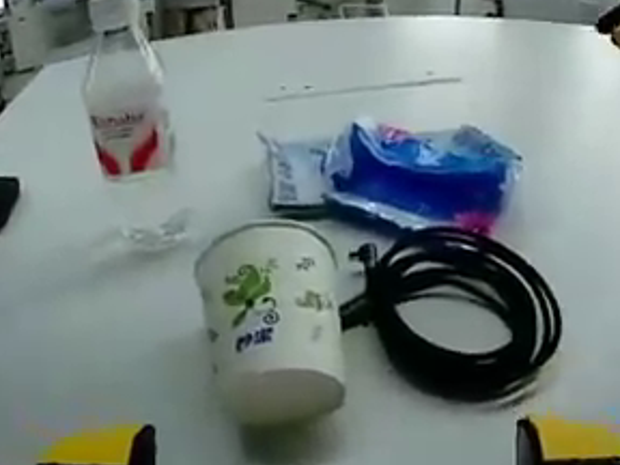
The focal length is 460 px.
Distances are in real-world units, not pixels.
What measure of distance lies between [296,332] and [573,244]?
0.236 metres

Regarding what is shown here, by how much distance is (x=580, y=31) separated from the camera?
117.0 centimetres

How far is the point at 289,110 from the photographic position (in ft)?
1.731

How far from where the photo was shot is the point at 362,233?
0.319 metres

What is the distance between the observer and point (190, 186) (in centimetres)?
39.0

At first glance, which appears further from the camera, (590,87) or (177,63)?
(177,63)

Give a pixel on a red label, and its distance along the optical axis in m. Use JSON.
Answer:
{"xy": [125, 115], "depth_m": 0.251}

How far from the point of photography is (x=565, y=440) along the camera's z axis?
0.290 ft

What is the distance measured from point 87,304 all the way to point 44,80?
0.785 meters

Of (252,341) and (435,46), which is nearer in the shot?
(252,341)

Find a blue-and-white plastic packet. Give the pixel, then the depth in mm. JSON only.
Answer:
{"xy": [414, 171], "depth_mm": 322}

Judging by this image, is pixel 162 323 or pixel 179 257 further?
pixel 179 257

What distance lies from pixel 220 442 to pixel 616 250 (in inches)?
11.81

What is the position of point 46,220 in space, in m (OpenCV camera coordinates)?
(-0.236, -0.010, 0.357)

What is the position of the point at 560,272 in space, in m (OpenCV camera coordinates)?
(0.169, 0.028, 0.274)

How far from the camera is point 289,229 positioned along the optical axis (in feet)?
0.723

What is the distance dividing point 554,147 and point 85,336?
0.467 m

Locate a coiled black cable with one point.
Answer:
(463, 308)

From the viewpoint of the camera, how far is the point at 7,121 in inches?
24.13

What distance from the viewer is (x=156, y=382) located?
221 mm
